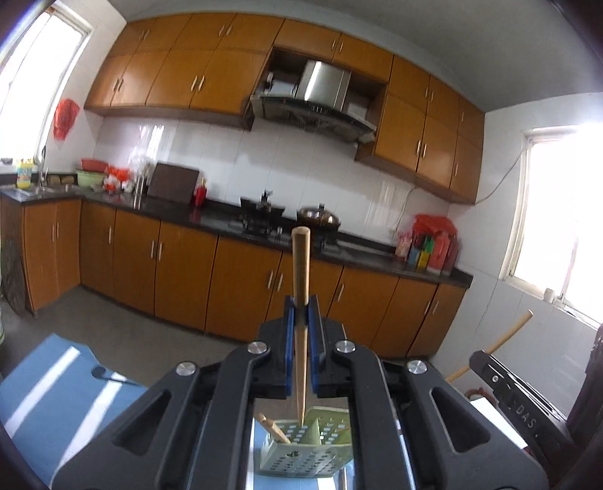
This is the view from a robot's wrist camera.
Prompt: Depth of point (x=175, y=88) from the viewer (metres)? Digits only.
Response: 1.17

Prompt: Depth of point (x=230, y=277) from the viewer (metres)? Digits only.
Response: 1.29

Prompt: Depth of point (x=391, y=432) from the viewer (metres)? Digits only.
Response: 0.04

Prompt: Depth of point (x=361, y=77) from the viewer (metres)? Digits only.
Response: 1.37

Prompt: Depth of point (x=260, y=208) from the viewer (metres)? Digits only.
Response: 1.36

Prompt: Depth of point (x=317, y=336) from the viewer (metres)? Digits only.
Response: 0.09

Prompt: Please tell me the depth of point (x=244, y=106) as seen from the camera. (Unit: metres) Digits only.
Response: 1.28

